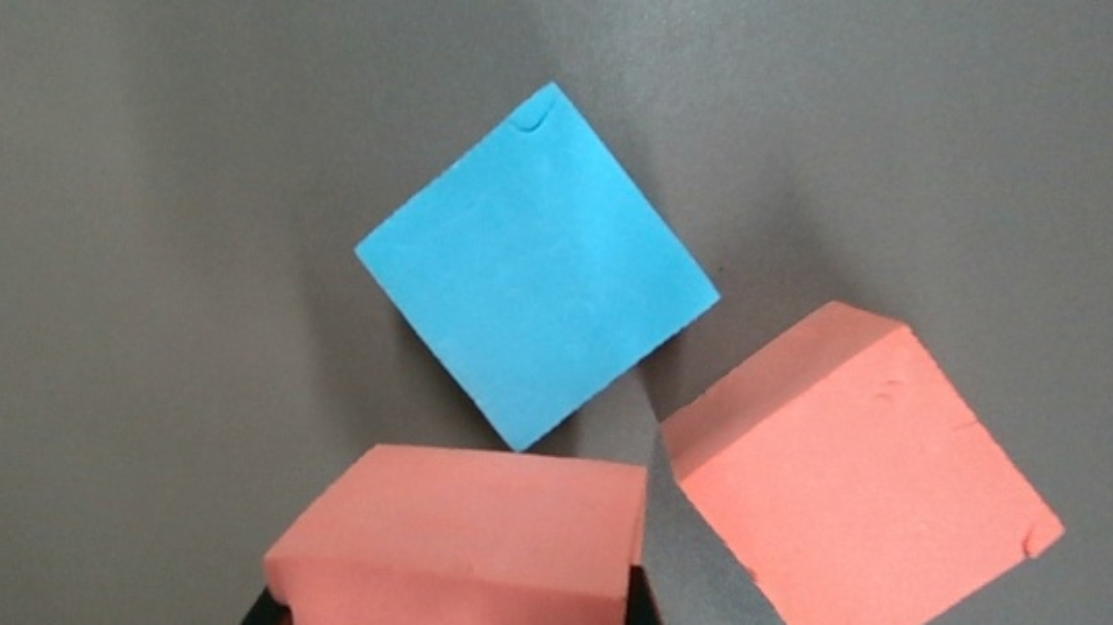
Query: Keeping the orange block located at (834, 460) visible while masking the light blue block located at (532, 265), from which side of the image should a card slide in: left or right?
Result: Left.
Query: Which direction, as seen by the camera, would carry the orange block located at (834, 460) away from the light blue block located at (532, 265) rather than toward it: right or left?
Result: Right.
